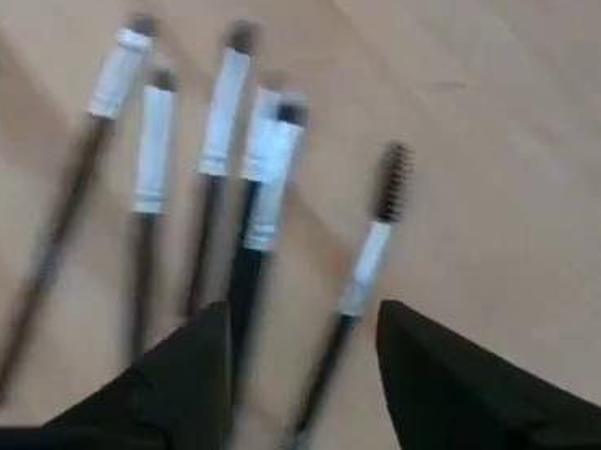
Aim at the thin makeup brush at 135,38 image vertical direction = up
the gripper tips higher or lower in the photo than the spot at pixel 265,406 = higher
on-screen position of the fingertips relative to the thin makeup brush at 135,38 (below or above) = below
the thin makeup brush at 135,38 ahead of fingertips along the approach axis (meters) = 0.09
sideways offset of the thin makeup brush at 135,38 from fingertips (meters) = 0.05 to the left
